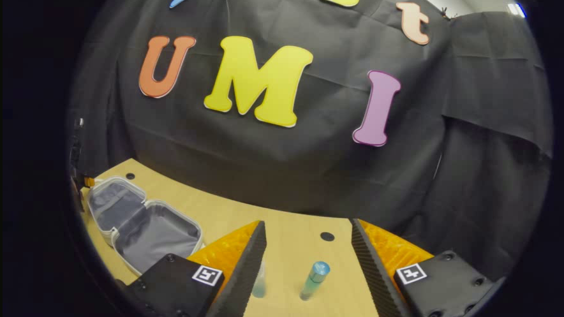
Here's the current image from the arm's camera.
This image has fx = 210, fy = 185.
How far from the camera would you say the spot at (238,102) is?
approx. 71.7cm
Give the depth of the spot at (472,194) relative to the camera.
approx. 60.8cm
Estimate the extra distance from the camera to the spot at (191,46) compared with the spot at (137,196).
approx. 16.9cm
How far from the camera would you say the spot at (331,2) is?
approx. 60.6cm
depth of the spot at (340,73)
approx. 68.8cm
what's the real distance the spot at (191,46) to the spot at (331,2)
approx. 59.4cm
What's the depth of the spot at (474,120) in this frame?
approx. 61.3cm
